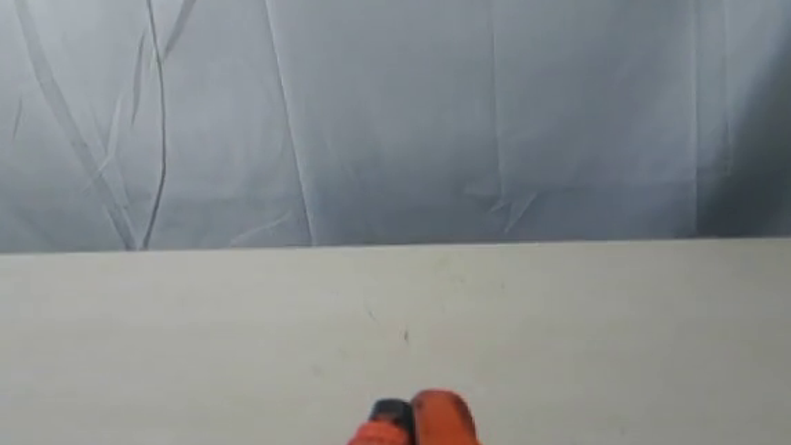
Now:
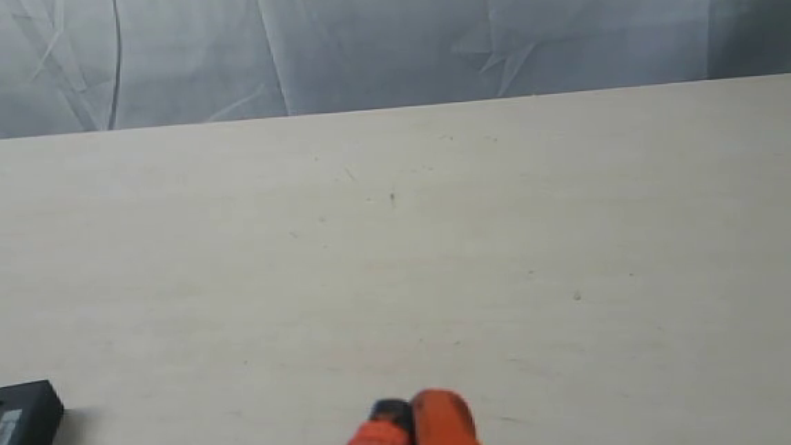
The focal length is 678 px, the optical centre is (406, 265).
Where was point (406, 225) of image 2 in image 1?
[416, 367]
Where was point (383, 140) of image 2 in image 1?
[398, 279]
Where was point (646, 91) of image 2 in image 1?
[638, 246]
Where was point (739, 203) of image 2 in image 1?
[717, 366]
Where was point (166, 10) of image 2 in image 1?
[210, 144]
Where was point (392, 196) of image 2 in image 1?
[404, 337]
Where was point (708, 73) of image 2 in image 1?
[697, 232]
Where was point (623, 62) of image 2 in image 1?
[619, 213]
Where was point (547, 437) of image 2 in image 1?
out of view
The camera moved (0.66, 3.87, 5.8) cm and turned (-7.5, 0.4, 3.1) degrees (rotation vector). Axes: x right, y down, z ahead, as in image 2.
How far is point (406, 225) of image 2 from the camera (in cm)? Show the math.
Match in image 1: (416, 367)
Lens distortion: small
With the camera's turn undone = (416, 367) rotated by (7.5, -0.4, -3.1) degrees = (414, 277)
Disparity in y = 277 − 225 = 52 px
Pixels from centre = 277 − 265 = 12 px
Depth = (focal length × move down − pixels from centre × move ahead) / disparity = (678 × 3.87 − 12 × 5.8) / 52 = (2623.86 − 69.6) / 52 = 2554.26 / 52 = 49.1 cm
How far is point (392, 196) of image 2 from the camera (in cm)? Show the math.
Match in image 1: (404, 337)
Lens distortion: small
With the camera's turn undone = (404, 337) rotated by (7.5, -0.4, -3.1) degrees = (401, 248)
Disparity in y = 248 − 196 = 52 px
Pixels from centre = 248 − 265 = -17 px
Depth = (focal length × move down − pixels from centre × move ahead) / disparity = (678 × 3.87 − (-17) × 5.8) / 52 = (2623.86 − (-98.6)) / 52 = 2722.46 / 52 = 52.4 cm
